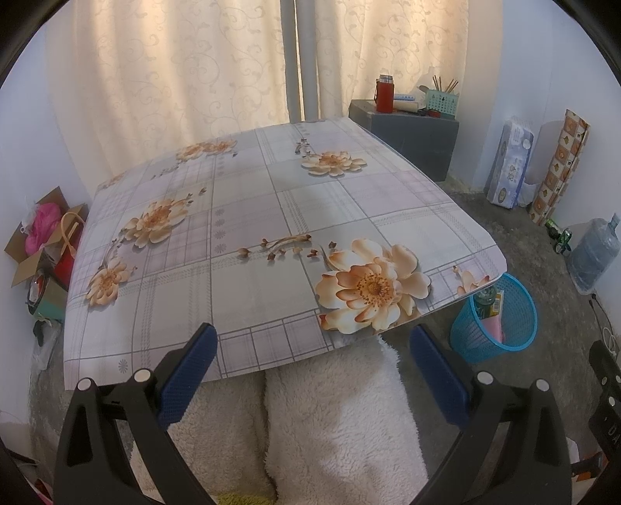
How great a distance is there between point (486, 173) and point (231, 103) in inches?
55.45

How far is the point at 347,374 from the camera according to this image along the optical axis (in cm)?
17.8

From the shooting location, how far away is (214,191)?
1.144ft

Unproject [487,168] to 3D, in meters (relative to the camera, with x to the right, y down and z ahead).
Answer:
(1.019, -0.541, 1.023)

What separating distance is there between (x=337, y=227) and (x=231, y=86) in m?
0.970

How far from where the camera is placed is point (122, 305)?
0.211m

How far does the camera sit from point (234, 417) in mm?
172

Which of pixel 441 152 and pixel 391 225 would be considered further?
pixel 441 152

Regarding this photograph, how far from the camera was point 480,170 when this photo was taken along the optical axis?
104.2 cm

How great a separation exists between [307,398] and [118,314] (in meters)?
0.226

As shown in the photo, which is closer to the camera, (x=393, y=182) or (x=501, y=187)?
(x=393, y=182)

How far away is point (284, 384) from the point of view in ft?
0.587

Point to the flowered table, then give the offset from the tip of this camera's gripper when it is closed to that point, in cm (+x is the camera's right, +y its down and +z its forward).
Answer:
(252, 218), offset (-7.4, -9.1, 16.6)

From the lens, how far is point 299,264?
0.241 m

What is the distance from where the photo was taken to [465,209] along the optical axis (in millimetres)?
1027

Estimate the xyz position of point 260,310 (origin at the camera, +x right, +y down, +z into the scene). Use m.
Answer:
(-0.045, 0.044, 0.208)

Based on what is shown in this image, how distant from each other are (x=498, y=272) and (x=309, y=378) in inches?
9.56

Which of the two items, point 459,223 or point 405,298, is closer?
point 405,298
